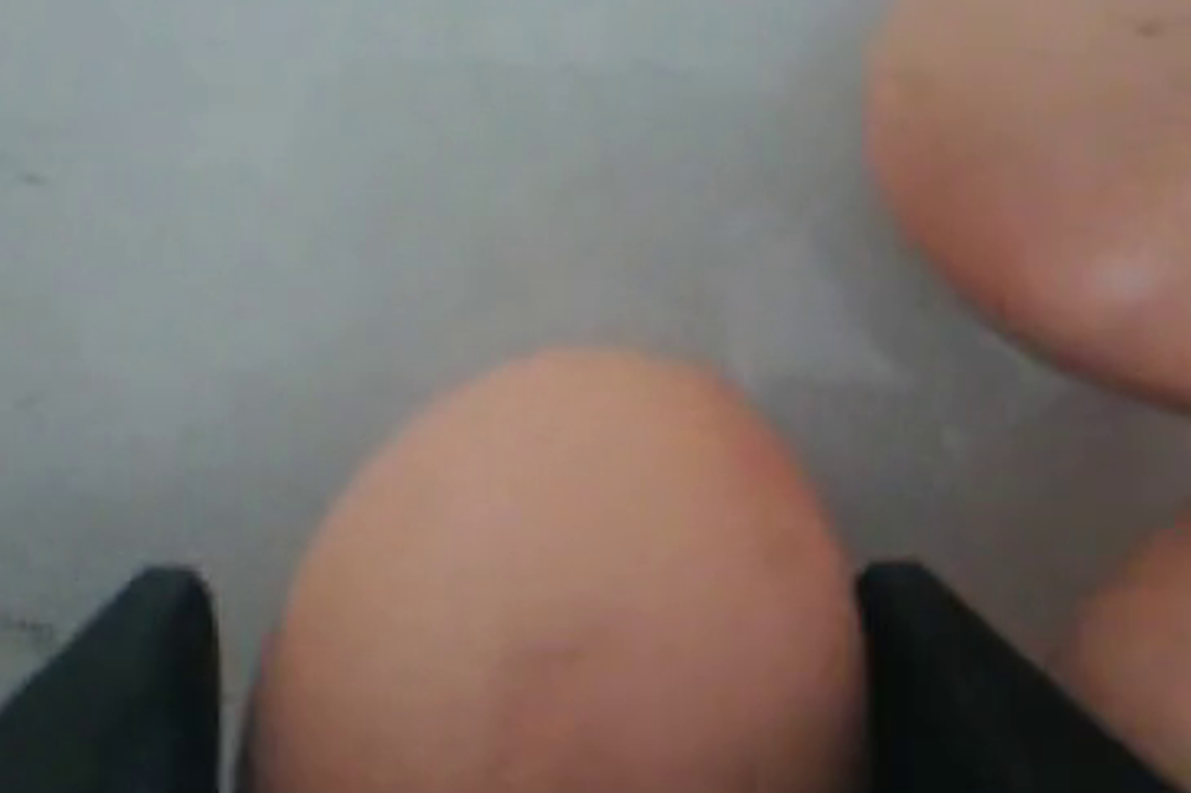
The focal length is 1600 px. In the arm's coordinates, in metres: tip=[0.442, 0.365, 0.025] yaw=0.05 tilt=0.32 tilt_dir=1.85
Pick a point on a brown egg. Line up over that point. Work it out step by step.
Brown egg: at (549, 748)
Where the gripper would land: (535, 682)
Offset right in the image: about 0.002 m
Offset up in the image: about 0.004 m
Image right, in the arm's axes = (cos(yaw), sin(yaw)) = (cos(0.05), sin(0.05)) = (0.999, 0.050)
Image up, in the arm's axes = (-sin(yaw), cos(yaw)) = (-0.050, 0.999)
Move = offset right * image right + offset up * image up = 0.002 * (0.999, 0.050) + 0.004 * (-0.050, 0.999) = (0.002, 0.004) m
Goal = tip + move = (0.442, 0.365) + (0.002, 0.004) = (0.444, 0.369) m
Distance to move = sqrt(0.002^2 + 0.004^2) = 0.004 m
Lined up before the move (within 0.02 m)? 0.004 < 0.02, so yes
